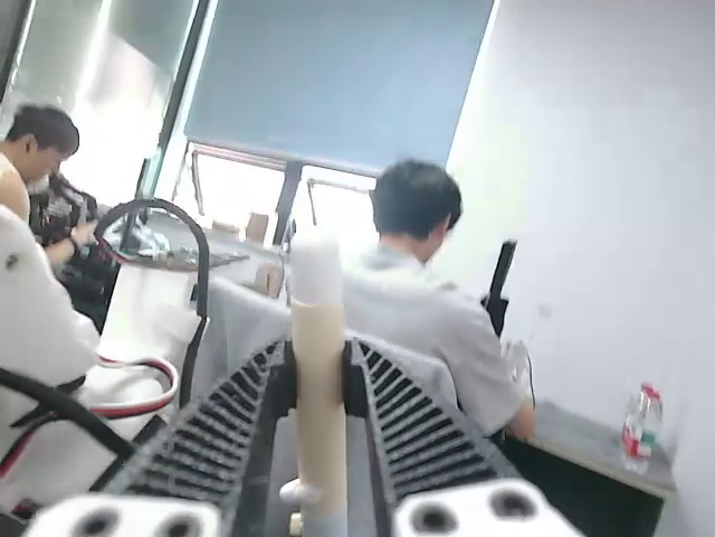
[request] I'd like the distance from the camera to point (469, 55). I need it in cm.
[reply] 205.0
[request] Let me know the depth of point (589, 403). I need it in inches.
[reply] 65.1
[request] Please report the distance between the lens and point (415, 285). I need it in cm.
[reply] 83.3
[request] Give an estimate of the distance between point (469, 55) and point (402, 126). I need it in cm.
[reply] 38.4
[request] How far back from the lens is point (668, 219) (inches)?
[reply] 63.4
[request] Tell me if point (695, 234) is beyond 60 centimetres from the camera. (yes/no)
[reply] Yes
